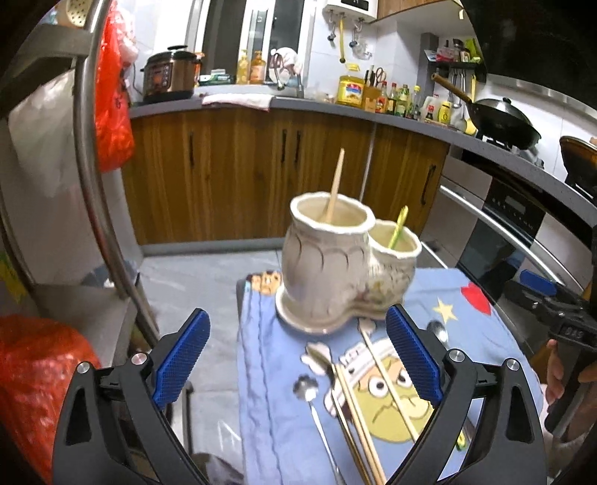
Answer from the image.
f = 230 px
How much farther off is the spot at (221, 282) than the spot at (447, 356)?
96.5 centimeters

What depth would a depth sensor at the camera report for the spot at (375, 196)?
105.6 centimeters

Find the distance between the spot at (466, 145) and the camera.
48.5 centimeters

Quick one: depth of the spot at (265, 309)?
28.9 centimeters

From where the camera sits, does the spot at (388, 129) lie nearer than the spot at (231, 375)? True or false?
false

